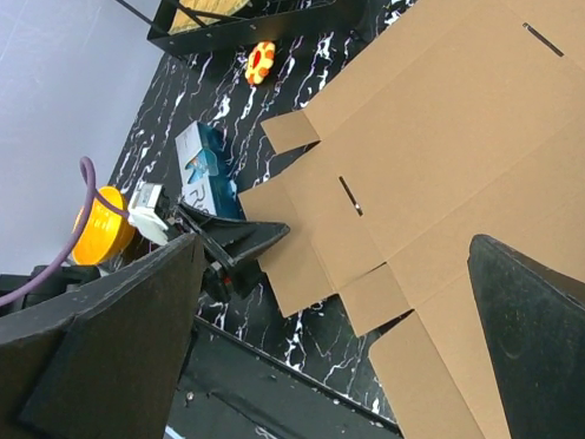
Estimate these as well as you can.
Determine the left-right offset of the cardboard at (x=467, y=126) from the fingertips.
(A) 13.3 cm to the right
(B) 13.3 cm to the left
(A) 13.3 cm to the right

